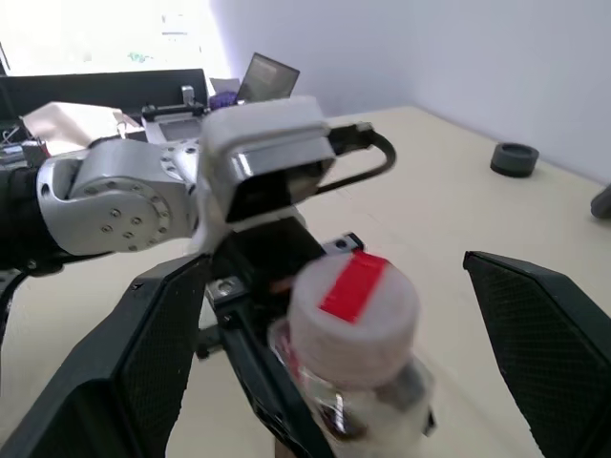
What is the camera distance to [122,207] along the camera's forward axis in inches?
8.32

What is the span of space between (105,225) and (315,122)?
14.8cm

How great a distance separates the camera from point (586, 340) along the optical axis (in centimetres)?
6.2

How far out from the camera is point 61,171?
0.706 feet

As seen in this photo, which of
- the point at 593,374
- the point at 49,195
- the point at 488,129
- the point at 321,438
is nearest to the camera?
the point at 593,374

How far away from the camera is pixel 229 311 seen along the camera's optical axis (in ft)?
0.499

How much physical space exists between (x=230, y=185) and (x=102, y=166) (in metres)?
0.115

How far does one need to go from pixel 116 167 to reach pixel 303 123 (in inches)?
4.90

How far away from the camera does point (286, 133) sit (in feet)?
0.436

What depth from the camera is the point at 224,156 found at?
128mm

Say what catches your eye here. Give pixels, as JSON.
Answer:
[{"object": "cap", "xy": [352, 300]}]

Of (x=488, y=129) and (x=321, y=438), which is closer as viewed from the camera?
(x=321, y=438)

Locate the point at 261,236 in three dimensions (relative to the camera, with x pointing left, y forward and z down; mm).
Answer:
(18, 175, 2)

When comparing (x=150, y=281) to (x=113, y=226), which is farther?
(x=113, y=226)

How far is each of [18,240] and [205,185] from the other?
14.4cm

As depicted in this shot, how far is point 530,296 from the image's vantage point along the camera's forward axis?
0.077 metres

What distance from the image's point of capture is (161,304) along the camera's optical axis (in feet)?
0.237

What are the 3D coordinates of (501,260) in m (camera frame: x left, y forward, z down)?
(-0.049, 0.090, 0.007)
